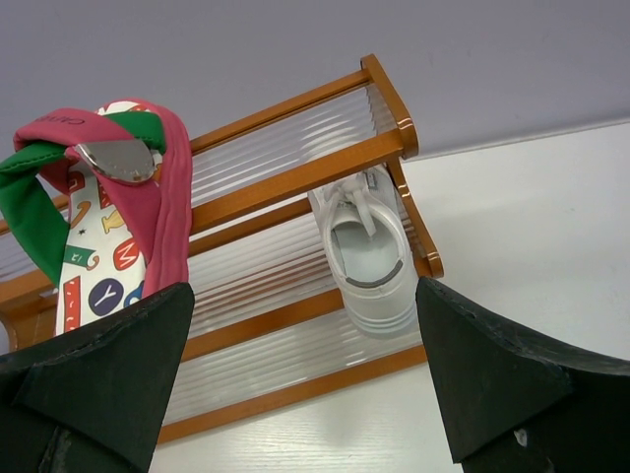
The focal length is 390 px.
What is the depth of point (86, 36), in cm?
47.3
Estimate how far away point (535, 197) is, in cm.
54.3
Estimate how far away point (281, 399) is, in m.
0.486
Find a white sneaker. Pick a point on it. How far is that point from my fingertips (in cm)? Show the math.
Where the fingertips would meet: at (303, 289), depth: about 14.9 cm
White sneaker: at (355, 209), depth: about 33.4 cm
Ahead = object depth - fingertip depth = 33.4 - 14.9 = 18.5 cm
Right of the fingertips: about 3.9 cm
Down from the fingertips: about -4.5 cm
Straight-line distance = sqrt(ahead^2 + right^2 + down^2) = sqrt(18.5^2 + 3.9^2 + (-4.5)^2) = 19.4 cm
